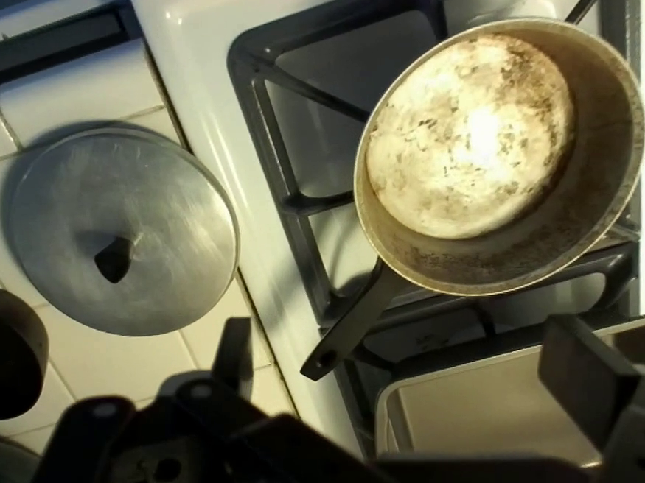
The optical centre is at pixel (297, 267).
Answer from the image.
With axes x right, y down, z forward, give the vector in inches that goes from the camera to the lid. [-4.0, -1.8, 14.2]
